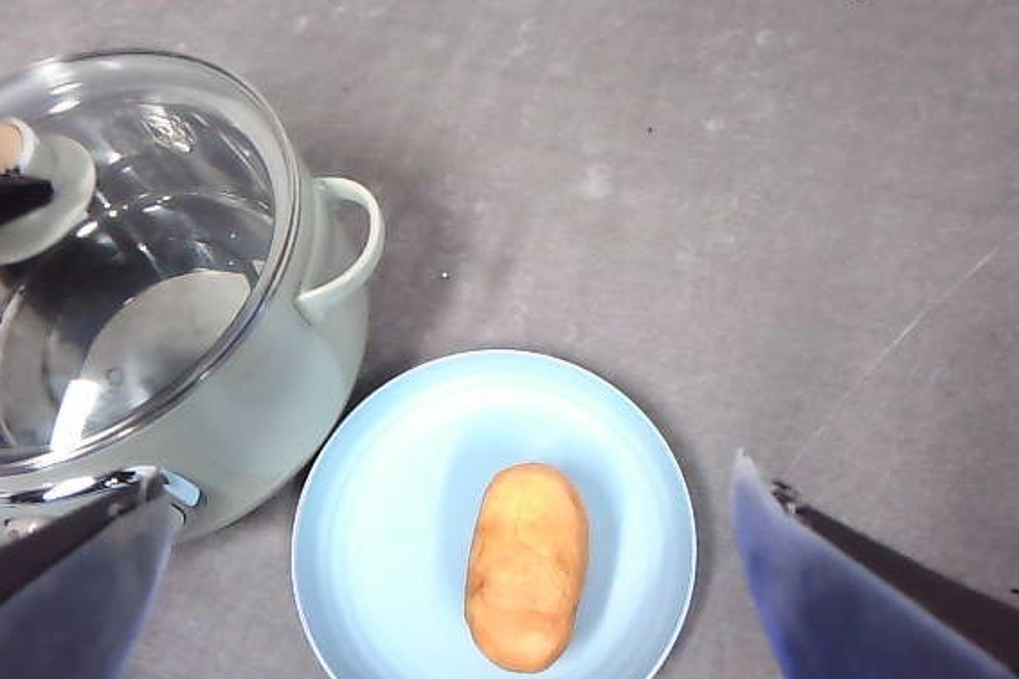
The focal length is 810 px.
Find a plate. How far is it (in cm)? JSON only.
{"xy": [461, 413], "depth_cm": 45.3}
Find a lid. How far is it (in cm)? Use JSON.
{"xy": [29, 359], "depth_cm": 47.7}
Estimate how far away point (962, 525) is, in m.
0.390
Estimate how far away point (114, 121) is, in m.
0.456
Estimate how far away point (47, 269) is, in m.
0.488
